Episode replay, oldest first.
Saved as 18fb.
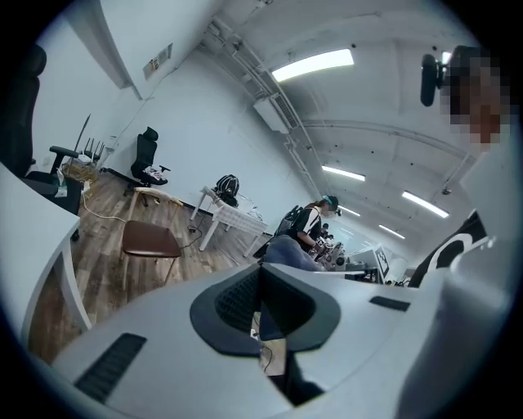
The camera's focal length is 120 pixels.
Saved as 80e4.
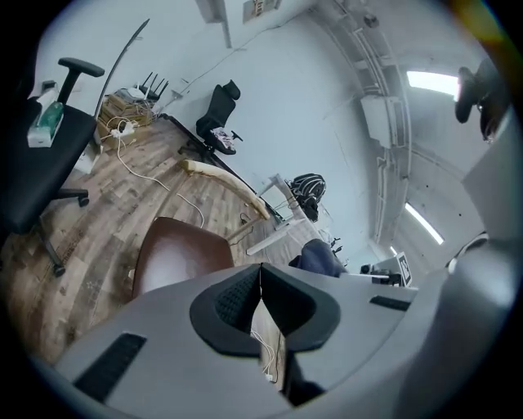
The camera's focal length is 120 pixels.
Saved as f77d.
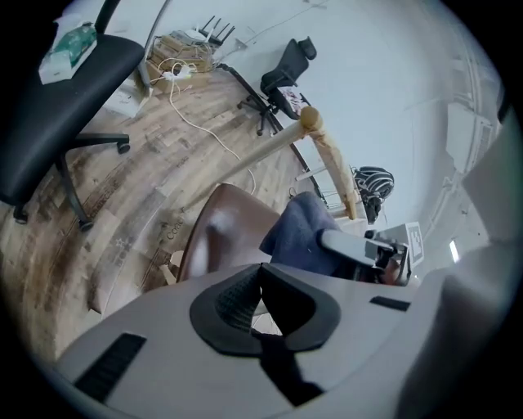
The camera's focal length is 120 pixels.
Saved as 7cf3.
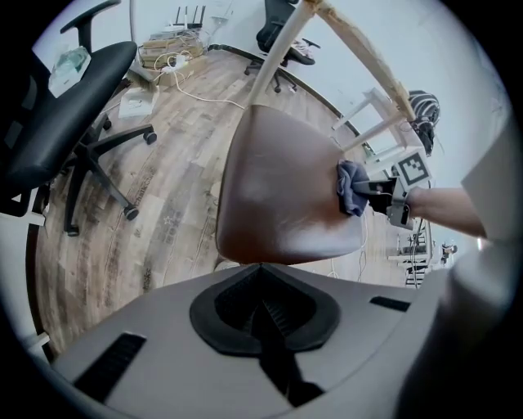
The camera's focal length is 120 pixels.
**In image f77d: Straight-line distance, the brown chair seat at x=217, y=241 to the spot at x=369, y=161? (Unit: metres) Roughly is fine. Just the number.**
2.7

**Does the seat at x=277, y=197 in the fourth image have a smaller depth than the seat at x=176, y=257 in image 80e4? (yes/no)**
yes

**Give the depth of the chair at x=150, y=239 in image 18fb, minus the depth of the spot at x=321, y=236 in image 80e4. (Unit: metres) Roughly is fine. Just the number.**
-0.7

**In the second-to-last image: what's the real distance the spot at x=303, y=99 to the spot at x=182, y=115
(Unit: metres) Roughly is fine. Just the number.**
1.5

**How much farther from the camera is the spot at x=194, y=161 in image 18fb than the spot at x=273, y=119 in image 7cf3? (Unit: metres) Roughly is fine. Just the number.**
2.2

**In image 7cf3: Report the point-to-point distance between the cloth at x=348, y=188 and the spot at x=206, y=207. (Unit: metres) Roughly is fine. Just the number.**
0.5

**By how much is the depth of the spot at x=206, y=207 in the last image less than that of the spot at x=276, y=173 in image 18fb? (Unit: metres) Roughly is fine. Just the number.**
3.4

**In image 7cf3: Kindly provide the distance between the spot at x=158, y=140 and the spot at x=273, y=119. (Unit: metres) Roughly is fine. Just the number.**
0.6

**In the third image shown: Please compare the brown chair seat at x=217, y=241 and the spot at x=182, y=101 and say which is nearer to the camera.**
brown chair seat at x=217, y=241

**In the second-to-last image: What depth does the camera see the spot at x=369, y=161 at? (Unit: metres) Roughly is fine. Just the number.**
1.7

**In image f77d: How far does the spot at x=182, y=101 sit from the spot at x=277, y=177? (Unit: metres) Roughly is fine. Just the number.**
1.2

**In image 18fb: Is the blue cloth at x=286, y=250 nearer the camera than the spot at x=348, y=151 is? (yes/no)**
yes

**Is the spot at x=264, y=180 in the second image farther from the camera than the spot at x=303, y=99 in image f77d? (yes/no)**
yes

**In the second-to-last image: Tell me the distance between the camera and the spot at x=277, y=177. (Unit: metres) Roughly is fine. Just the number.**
1.4

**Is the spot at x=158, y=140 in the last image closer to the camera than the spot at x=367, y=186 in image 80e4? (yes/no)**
yes

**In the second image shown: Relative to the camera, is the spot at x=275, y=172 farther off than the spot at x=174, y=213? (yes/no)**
yes

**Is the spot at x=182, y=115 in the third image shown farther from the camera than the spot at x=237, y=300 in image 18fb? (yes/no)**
yes

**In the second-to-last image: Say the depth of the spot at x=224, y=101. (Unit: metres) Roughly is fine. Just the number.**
1.0

